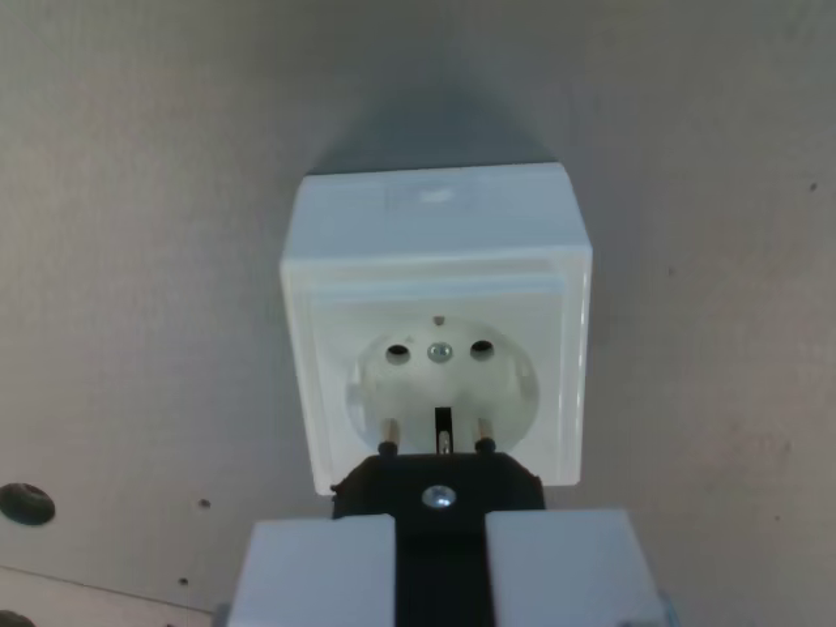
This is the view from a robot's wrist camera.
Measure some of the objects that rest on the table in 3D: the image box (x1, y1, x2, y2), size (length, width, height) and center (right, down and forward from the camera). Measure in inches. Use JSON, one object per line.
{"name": "white power socket", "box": [281, 163, 592, 494], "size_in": [2.3, 2.2, 2.0], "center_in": [0.2, 0.0, 7.2]}

